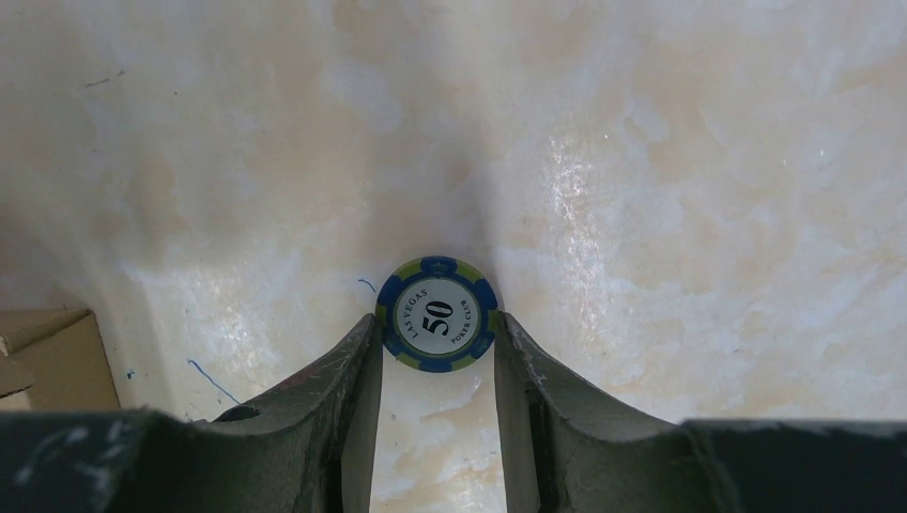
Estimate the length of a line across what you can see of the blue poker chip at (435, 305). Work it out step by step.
Actual span ≈ 3.8 cm
Opposite edges: (422, 257), (453, 370)
Span in the image = √((453 - 422)² + (370 - 257)²) = 117 px
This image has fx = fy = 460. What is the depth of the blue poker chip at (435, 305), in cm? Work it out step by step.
Distance from the camera = focal length · actual span / span in the image = 460 · 3.8 / 117 = 14.9 cm
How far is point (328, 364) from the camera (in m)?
0.10
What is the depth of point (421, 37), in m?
0.13
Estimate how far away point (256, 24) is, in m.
0.13
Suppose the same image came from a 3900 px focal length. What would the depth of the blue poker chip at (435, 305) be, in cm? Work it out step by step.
Distance from the camera = focal length · actual span / span in the image = 3900 · 3.8 / 117 = 126.7 cm
